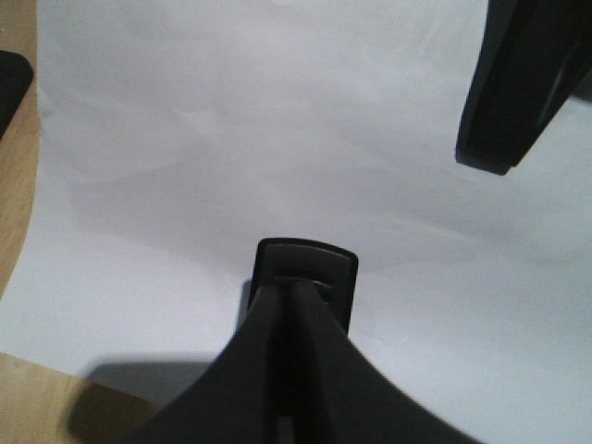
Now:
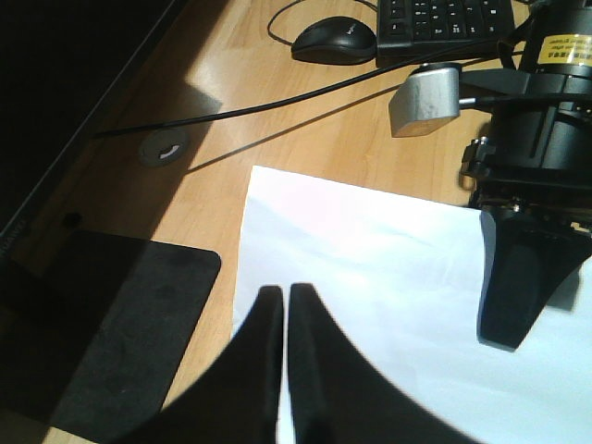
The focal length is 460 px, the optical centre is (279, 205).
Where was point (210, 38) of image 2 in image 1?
out of view
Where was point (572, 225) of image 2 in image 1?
moved
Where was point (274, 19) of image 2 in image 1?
out of view
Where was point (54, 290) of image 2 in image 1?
out of view
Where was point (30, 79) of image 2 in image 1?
out of view
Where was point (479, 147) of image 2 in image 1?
moved
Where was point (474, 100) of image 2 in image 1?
moved
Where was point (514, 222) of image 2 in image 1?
moved
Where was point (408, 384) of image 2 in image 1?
[312, 220]
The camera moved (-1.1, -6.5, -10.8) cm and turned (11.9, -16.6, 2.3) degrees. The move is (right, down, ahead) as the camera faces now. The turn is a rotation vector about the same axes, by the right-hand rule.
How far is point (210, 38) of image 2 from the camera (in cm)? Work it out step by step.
Same point in image 1: out of view, so can't triangulate
Depth ≈ 65.0 cm
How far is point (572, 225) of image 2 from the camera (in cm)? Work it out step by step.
Same point in image 1: it moved, so can't triangulate
Depth ≈ 23.9 cm
